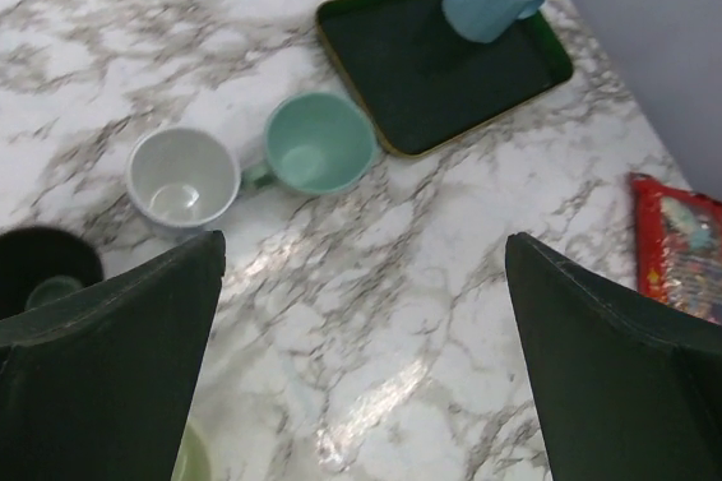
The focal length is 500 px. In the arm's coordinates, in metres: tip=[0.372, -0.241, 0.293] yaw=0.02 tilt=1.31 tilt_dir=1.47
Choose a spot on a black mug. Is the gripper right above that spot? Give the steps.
Black mug: pixel (28, 267)
Spot straight below the gripper: (227, 338)
Offset right in the picture: about -0.129 m
Offset up in the picture: about 0.032 m
Picture right, in the arm's axes = (cos(yaw), sin(yaw)) = (cos(0.02), sin(0.02)) = (1.000, 0.020)
Picture up, in the arm's axes = (-sin(yaw), cos(yaw)) = (-0.020, 1.000)
Move = offset right * picture right + offset up * picture up = -0.129 * (1.000, 0.020) + 0.032 * (-0.020, 1.000) = (-0.130, 0.029) m
Goal = tip + move = (0.372, -0.241) + (-0.130, 0.029) = (0.242, -0.212) m
Length of the move = sqrt((-0.130)^2 + 0.029^2) = 0.133 m
Lined up (within 0.02 m)? 0.133 >= 0.02, so no
